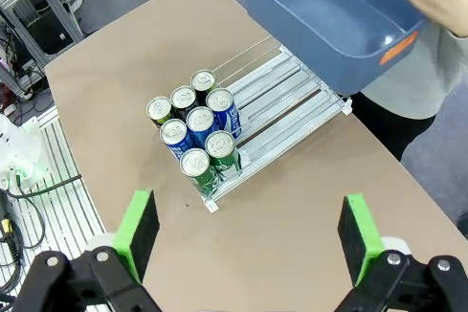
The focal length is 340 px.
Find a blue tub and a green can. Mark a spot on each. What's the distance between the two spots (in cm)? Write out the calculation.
Blue tub: at (329, 3), depth ≈ 59.7 cm
Green can: at (220, 146), depth ≈ 59.2 cm
Difference across the image ≈ 32.5 cm
Depth difference = 59.7 - 59.2 = 0.5 cm
Distance = sqrt(difference across the image^2 + depth difference^2) = sqrt(32.5^2 + 0.5^2) = 32.5 cm
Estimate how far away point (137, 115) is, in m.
0.816
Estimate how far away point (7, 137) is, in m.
0.800
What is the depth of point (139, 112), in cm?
82.0
